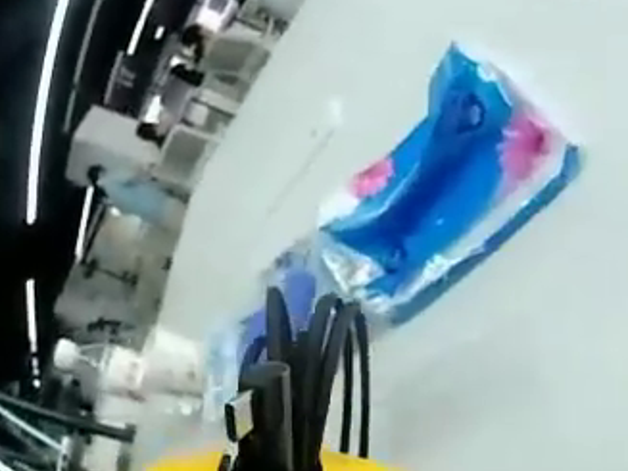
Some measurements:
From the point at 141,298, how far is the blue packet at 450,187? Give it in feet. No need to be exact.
17 feet
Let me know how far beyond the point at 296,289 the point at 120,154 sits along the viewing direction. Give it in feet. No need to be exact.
15 feet
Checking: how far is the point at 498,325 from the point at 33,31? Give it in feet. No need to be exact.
15 feet
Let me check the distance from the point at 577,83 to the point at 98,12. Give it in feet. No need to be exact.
19 feet
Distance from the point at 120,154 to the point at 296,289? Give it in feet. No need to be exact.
18 feet
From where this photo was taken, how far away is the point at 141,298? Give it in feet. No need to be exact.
16 feet
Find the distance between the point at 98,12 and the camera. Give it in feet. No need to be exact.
14 feet
